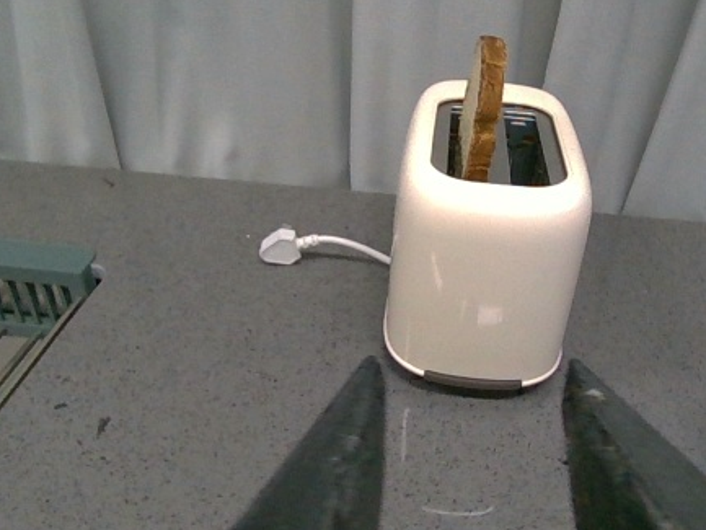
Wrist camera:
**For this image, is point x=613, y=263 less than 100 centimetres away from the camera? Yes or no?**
Yes

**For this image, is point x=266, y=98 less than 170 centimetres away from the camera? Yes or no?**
Yes

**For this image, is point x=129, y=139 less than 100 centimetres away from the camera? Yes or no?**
Yes

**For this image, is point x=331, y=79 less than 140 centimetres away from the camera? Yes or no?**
Yes

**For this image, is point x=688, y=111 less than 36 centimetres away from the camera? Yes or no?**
No

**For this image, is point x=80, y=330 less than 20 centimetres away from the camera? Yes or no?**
No

